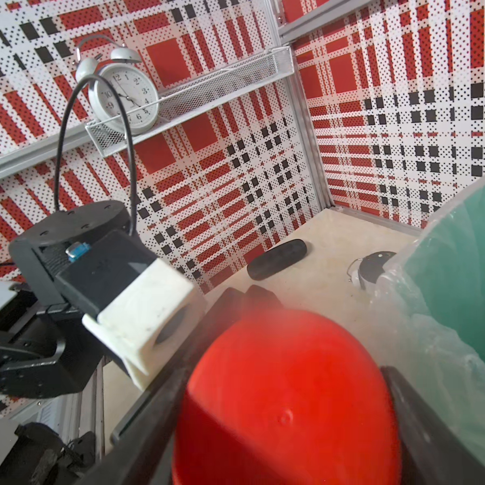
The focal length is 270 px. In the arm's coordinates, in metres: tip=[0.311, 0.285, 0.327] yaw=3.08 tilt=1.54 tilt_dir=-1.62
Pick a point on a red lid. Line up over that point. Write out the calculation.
Red lid: pixel (287, 403)
Going straight down, the gripper lands at: (284, 393)
Offset right in the image ≈ 0.007 m
Offset up in the image ≈ -0.016 m
Image right, in the arm's axes = (cos(yaw), sin(yaw)) = (cos(3.08), sin(3.08)) = (-0.998, 0.062)
Image up, in the arm's axes = (-sin(yaw), cos(yaw)) = (-0.062, -0.998)
Move = offset right × image right + offset up × image up = 0.007 × (-0.998, 0.062) + (-0.016) × (-0.062, -0.998) = (-0.006, 0.016) m
Goal = tip + move = (0.311, 0.285) + (-0.006, 0.016) = (0.305, 0.301) m
Length of the move = √((-0.006)² + 0.016²) = 0.017 m
Lined up before moving (within 0.02 m)? 0.017 < 0.02, so yes
